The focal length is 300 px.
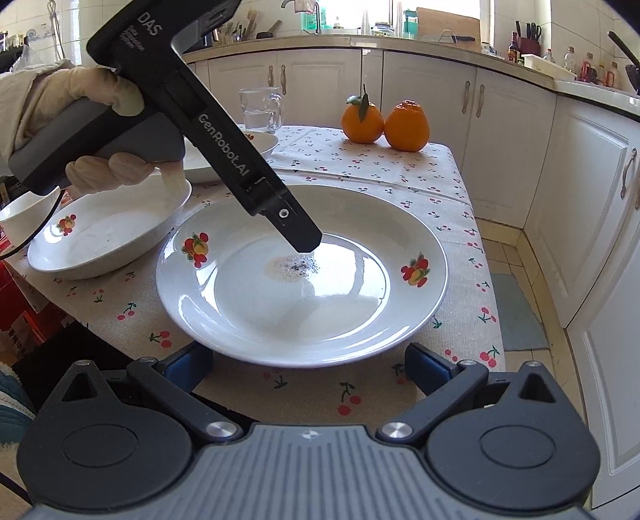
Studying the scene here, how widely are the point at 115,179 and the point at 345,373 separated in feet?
0.56

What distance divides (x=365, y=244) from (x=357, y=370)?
0.351ft

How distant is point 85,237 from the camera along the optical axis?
0.821 ft

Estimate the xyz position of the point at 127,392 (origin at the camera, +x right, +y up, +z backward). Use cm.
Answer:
(-5.6, -3.6, -7.4)

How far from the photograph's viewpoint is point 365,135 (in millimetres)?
475

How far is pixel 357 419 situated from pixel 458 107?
4.069ft

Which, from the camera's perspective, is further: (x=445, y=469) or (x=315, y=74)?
(x=315, y=74)

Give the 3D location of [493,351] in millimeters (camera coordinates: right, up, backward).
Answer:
(111, -46, -152)

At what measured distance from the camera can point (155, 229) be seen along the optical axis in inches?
7.92

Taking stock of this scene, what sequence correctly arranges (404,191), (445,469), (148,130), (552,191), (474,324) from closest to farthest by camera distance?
(445,469), (148,130), (474,324), (404,191), (552,191)

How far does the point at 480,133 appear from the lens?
975 millimetres

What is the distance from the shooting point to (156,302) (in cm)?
18.3

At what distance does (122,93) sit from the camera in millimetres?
103

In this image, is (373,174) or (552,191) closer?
(373,174)

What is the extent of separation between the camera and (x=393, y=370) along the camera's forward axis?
14.6 centimetres

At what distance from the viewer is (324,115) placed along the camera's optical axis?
1161 millimetres

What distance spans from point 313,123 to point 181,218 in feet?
3.67

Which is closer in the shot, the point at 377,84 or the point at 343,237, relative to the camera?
the point at 343,237

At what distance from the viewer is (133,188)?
0.29 meters

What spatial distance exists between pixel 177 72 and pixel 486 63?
1.20 meters

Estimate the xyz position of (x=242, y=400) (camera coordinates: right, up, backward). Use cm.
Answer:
(-3.3, -6.0, -13.2)

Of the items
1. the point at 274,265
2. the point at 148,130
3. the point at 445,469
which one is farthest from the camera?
the point at 274,265

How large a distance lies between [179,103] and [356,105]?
1.395ft
